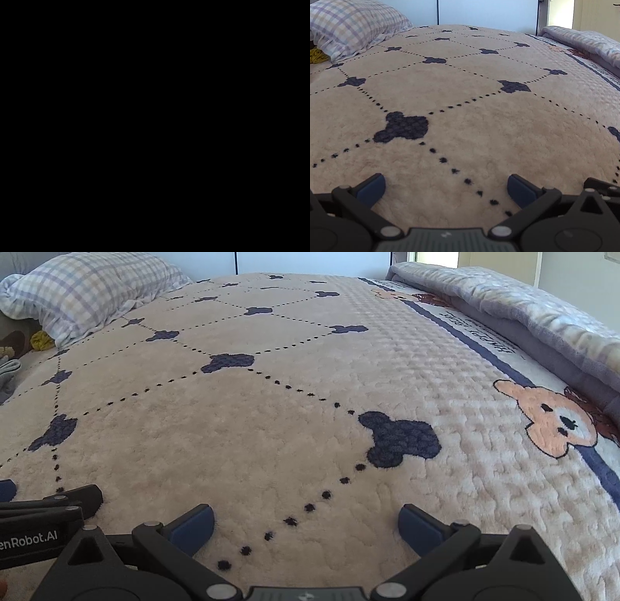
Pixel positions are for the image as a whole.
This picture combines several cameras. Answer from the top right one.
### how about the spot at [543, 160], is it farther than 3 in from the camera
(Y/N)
Y.

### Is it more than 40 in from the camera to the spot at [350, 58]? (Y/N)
N.

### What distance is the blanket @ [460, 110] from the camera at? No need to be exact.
9 in.

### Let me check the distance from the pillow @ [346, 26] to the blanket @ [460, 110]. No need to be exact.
23 in.

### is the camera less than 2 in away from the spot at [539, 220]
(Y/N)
N.

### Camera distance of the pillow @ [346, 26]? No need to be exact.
20 in.

